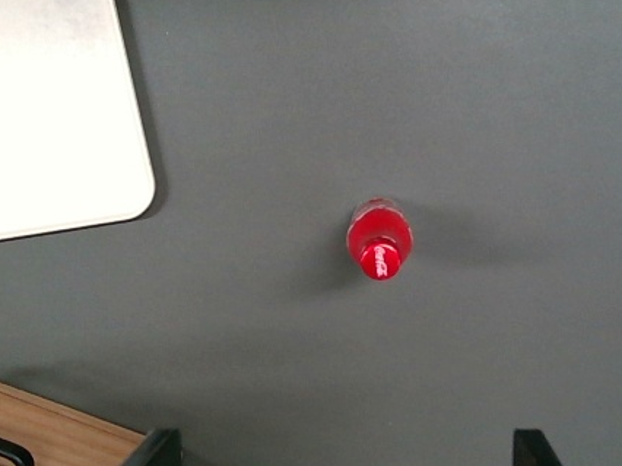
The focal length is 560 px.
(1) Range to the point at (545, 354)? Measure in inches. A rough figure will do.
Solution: approximately 22 in
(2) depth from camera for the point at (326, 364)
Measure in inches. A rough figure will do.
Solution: approximately 23 in
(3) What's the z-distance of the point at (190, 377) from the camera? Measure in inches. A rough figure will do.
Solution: approximately 24 in
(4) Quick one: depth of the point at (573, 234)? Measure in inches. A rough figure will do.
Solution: approximately 21 in
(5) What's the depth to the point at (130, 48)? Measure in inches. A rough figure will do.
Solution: approximately 22 in
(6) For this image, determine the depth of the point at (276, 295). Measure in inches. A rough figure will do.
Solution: approximately 23 in
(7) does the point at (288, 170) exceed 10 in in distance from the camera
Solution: yes
